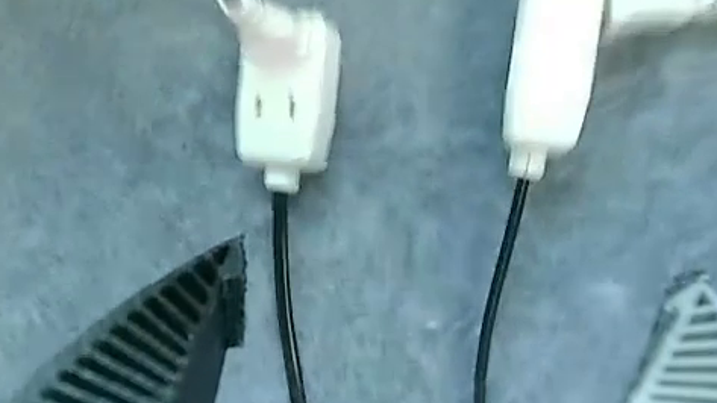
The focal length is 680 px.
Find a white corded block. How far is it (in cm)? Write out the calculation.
Position in the image: (288, 47)
Edge pixels: (278, 5), (298, 184)
Apparent size = sqrt((298 - 278)**2 + (184 - 5)**2) = 180 px
True size ~ 5.8 cm
Distance = focal length * true size / apparent size = 680 * 5.8 / 180 = 21.9 cm
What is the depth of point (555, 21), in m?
0.180
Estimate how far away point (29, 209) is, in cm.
27.7
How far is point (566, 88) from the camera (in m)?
0.179
